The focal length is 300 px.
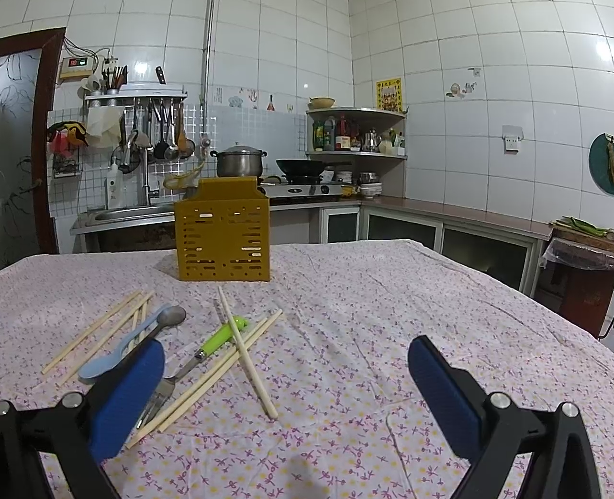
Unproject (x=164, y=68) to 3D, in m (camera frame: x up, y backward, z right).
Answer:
(1.058, -1.330, -0.802)

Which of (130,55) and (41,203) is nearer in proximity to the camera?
(41,203)

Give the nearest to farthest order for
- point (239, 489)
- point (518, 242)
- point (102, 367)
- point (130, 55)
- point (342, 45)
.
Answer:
point (239, 489)
point (102, 367)
point (518, 242)
point (130, 55)
point (342, 45)

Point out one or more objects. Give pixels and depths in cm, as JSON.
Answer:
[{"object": "green-handled fork", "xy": [198, 359], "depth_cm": 24.6}]

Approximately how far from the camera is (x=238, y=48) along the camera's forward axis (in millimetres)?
1575

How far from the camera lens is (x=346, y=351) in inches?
10.88

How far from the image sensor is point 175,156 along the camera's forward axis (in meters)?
1.408

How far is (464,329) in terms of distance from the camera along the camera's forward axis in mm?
303

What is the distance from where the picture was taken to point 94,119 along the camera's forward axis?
1.040 metres

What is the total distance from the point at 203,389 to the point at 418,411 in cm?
17.1

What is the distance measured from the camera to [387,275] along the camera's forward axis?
48.4 cm

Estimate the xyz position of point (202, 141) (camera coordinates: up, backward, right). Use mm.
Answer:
(624, -1540, -590)

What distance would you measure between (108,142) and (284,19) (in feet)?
5.099

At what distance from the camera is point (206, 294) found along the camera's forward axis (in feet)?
1.304

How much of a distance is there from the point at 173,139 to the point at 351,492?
1642mm

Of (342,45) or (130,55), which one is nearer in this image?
(130,55)

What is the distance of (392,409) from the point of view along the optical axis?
0.643 feet

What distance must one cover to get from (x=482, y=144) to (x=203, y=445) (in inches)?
78.59
